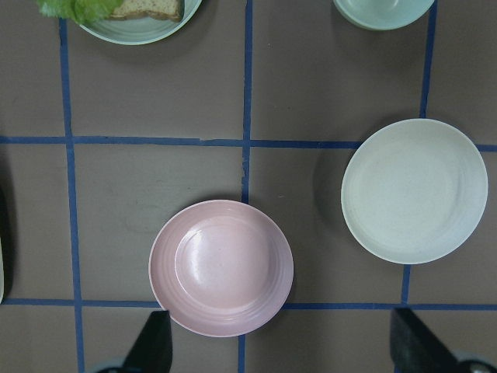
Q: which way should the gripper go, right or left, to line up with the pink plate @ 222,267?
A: left
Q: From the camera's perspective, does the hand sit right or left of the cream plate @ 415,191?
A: left
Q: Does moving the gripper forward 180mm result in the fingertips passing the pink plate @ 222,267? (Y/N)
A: N
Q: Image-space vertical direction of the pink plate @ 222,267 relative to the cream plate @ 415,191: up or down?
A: down
